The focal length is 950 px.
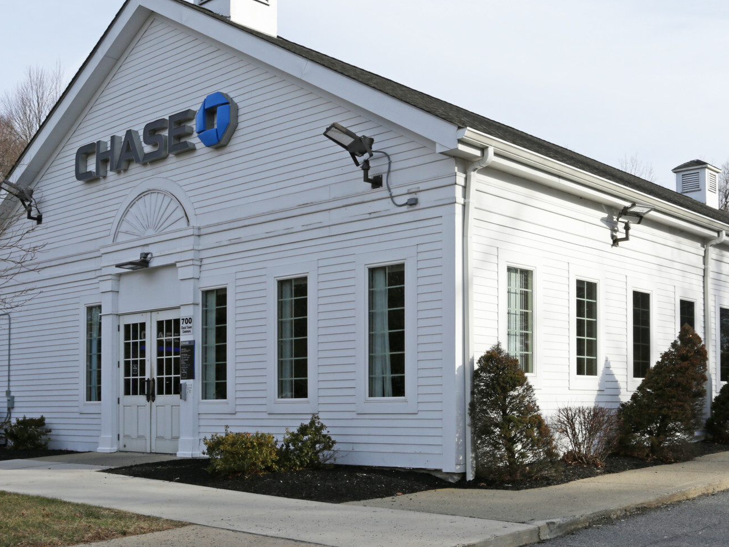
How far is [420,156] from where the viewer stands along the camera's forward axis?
1246cm

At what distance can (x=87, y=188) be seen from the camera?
18.3 m

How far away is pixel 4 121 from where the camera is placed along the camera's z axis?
44549mm

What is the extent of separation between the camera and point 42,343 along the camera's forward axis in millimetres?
19014

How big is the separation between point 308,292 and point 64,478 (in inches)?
161

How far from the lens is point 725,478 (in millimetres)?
11533

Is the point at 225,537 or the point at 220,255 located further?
the point at 220,255

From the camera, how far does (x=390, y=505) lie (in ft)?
33.4

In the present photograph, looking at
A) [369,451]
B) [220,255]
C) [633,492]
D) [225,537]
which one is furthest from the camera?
[220,255]

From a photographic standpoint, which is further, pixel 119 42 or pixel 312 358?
pixel 119 42

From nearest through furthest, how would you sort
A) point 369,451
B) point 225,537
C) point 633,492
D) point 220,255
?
point 225,537
point 633,492
point 369,451
point 220,255

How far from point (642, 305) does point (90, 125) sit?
1082cm

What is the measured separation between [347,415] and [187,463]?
9.03 feet

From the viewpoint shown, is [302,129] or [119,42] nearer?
[302,129]

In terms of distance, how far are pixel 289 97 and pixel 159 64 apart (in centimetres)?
366

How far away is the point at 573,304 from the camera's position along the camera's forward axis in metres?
14.1

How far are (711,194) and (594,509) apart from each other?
2314 cm

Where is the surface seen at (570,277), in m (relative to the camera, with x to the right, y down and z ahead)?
(3.08, 0.06, 14.08)

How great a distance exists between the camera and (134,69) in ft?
57.3

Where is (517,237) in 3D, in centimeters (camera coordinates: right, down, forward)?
(211, -49, 1300)

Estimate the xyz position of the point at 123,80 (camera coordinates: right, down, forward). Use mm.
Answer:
(-4441, -3568, 17738)

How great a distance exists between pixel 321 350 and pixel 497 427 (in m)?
3.04

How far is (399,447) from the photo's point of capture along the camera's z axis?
1248 cm
